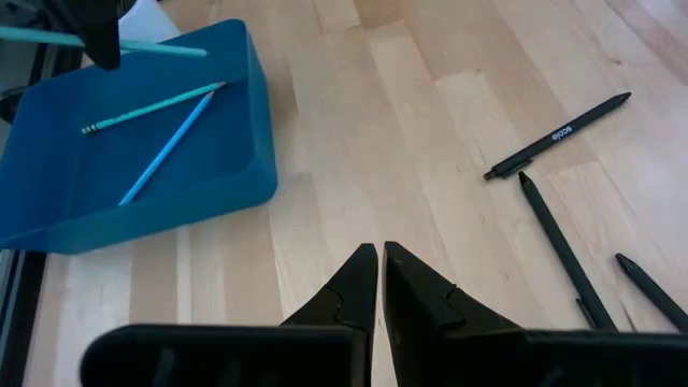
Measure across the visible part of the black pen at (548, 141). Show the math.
Physical size: about 14.5 cm
Edge pixels: (486, 179), (630, 93)
Apparent size = sqrt((630 - 486)^2 + (179 - 93)^2) = 168 px
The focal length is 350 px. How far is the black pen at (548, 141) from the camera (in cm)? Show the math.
Distance = focal length * physical size / apparent size = 350 * 14.5 / 168 = 30.2 cm
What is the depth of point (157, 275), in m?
0.319
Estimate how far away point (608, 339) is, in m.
0.035
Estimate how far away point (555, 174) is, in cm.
28.4
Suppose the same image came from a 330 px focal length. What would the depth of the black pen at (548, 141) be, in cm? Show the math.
Distance = focal length * physical size / apparent size = 330 * 14.5 / 168 = 28.5 cm
